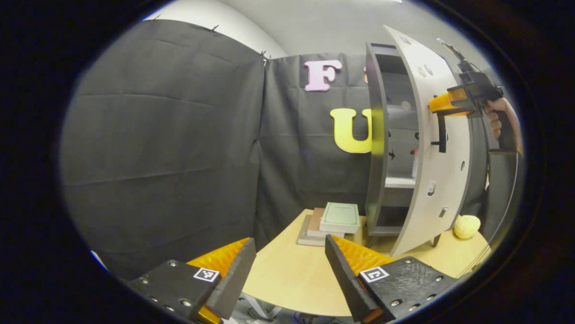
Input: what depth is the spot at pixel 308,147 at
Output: 40 in
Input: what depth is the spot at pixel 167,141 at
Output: 22 in
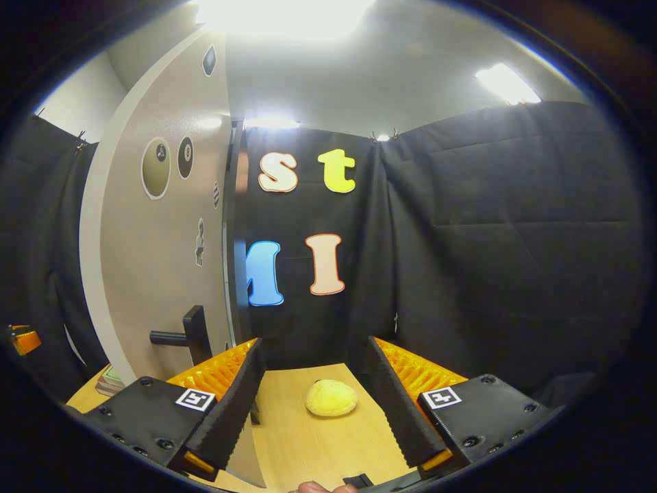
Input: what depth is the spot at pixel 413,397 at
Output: 3 in
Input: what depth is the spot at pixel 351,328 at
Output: 41 in
